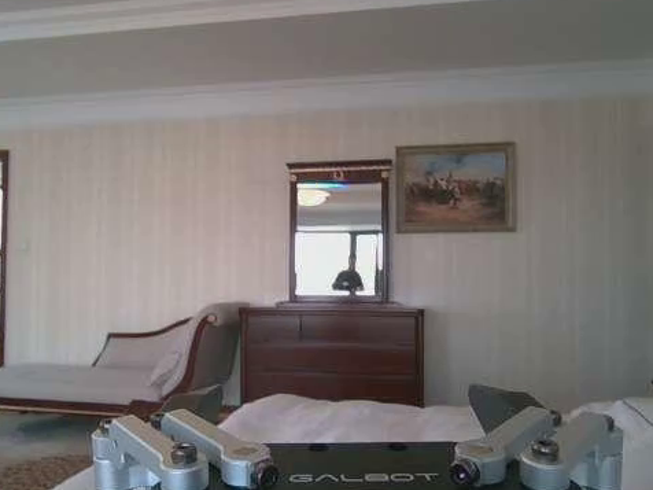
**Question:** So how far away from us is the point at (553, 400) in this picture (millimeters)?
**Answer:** 3417 mm

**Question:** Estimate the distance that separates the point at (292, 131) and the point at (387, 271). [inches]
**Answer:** 46.8 in

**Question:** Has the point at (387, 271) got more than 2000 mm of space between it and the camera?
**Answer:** yes

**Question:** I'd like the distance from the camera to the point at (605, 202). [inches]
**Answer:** 137.8 in

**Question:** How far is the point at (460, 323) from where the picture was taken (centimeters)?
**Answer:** 358.1 cm

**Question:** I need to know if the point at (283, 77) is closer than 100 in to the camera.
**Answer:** no

